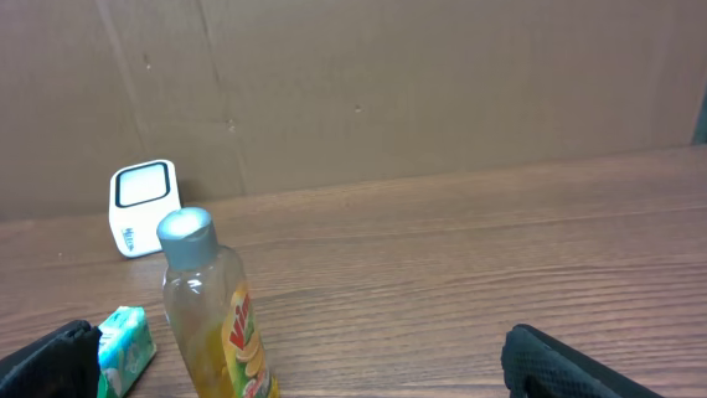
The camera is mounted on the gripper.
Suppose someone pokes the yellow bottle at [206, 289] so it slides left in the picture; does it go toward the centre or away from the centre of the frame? away from the centre
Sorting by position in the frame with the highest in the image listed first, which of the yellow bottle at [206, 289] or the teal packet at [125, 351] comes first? the yellow bottle
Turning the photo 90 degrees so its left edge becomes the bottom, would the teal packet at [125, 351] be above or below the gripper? below
